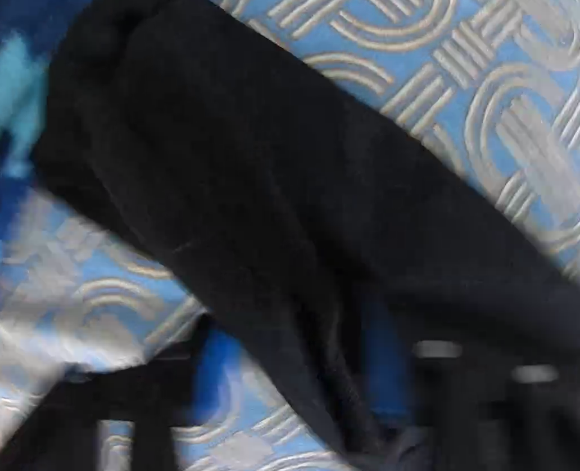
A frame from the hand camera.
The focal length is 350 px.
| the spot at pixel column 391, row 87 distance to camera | 4.3 inches |
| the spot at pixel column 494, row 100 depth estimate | 4.3 inches |
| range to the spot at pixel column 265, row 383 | 4.9 inches |
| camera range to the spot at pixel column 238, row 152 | 4.3 inches |
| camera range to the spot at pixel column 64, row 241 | 4.7 inches |
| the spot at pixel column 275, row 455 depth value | 5.2 inches |
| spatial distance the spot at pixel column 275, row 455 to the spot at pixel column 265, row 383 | 1.6 inches |
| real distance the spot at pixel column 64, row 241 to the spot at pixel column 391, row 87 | 5.5 inches |
